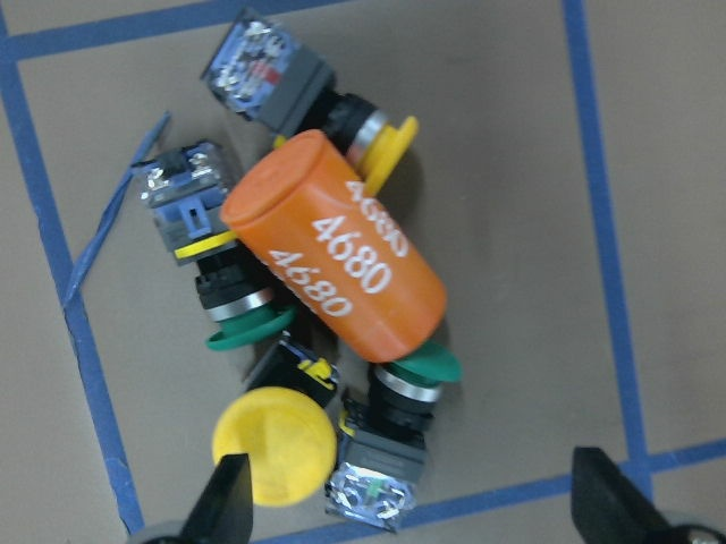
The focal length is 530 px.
How much left-right adjustment before the fingers are lined up with the orange cylinder? Measure in meters.
=> left: 0.023 m
What's the z-distance of the orange cylinder from the camera? Measure in meters.
=> about 0.172 m
